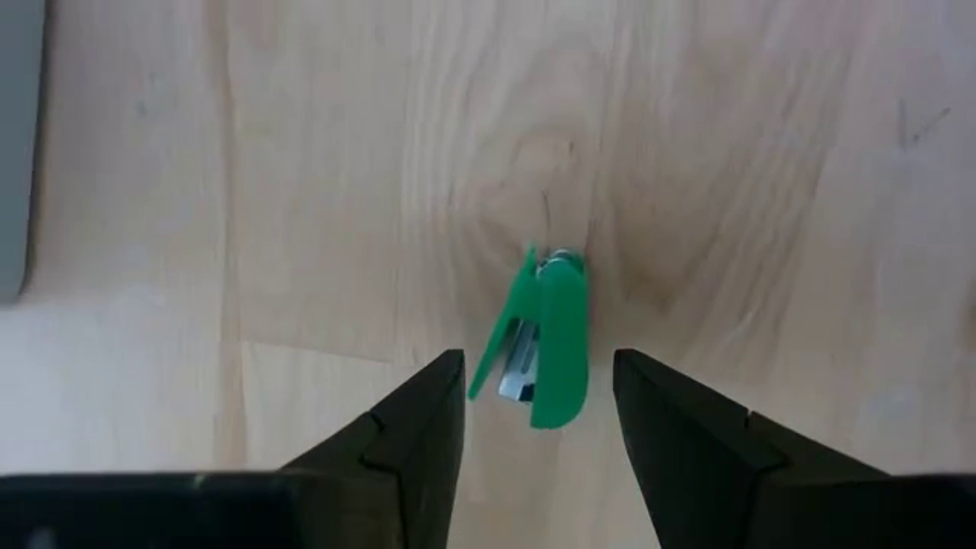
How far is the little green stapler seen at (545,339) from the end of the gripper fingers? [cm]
0.6
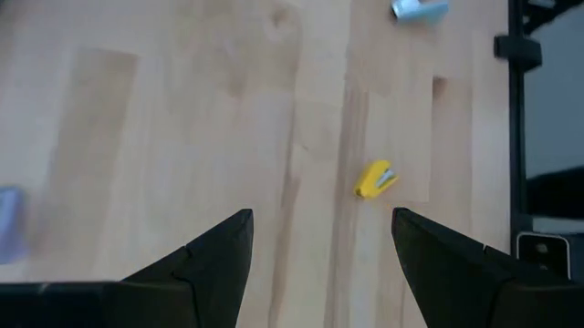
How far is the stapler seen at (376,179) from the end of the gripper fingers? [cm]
16.1
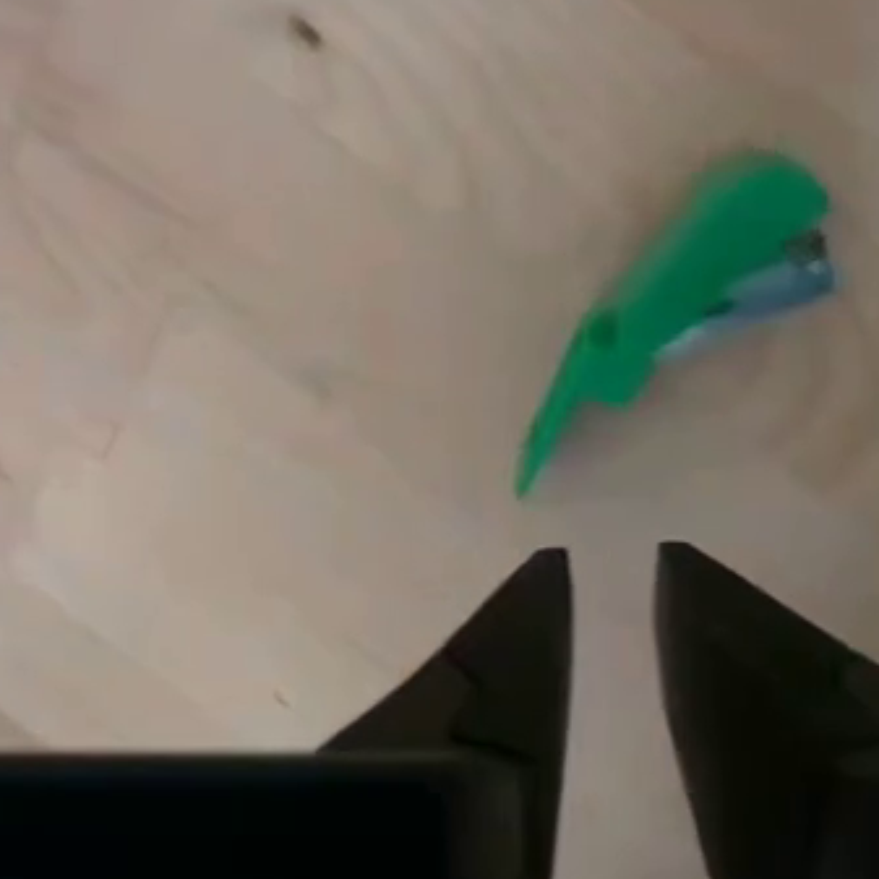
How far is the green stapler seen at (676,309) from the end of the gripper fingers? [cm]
5.5
